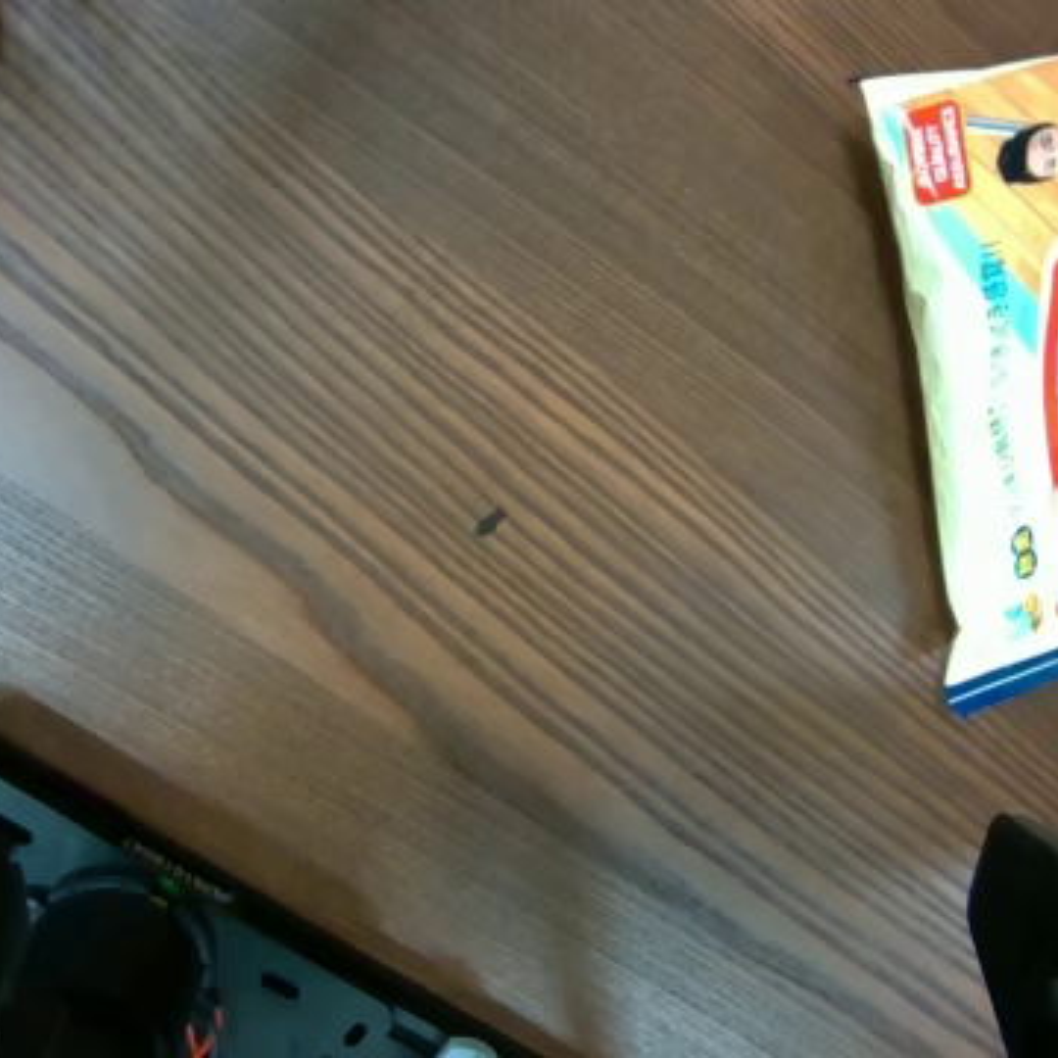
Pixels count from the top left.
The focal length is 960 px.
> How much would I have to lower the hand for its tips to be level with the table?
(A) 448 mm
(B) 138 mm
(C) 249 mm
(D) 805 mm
C
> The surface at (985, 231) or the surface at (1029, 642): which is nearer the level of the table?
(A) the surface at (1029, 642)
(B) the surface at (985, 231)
A
